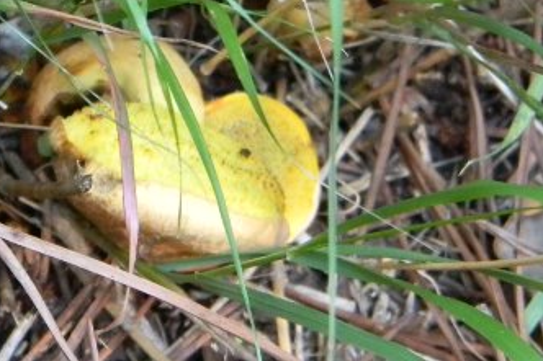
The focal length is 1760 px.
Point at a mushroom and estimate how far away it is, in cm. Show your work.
Location: (174, 159)
Edges: (33, 90), (311, 214)
Span in pixels = √((311 − 33)² + (214 − 90)²) = 304 px
Physical span ≈ 8.4 cm
Distance = focal length × physical span / span in pixels = 1760 × 8.4 / 304 = 48.6 cm
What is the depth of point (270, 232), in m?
0.494
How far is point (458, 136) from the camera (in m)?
0.561
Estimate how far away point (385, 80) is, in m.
0.556
